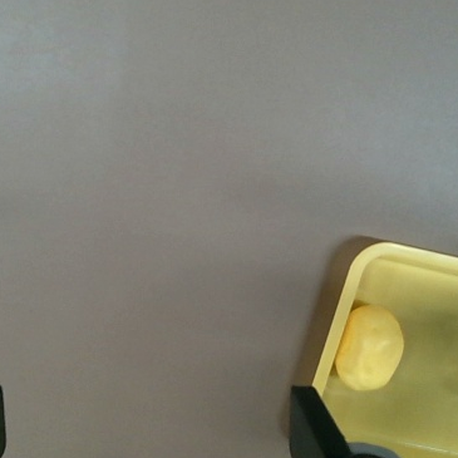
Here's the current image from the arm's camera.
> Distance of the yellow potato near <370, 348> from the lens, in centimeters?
49.0 cm
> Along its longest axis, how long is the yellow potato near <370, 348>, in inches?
3.5 in
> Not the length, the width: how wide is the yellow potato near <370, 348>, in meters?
0.059 m
